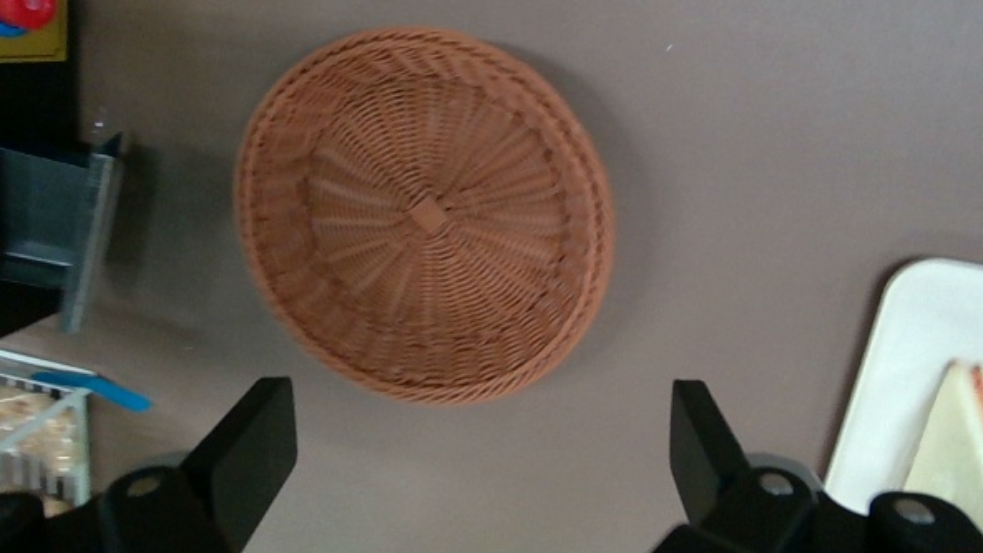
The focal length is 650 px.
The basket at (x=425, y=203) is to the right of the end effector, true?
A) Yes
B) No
B
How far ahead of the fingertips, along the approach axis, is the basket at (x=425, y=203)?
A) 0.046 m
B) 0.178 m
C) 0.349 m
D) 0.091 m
C
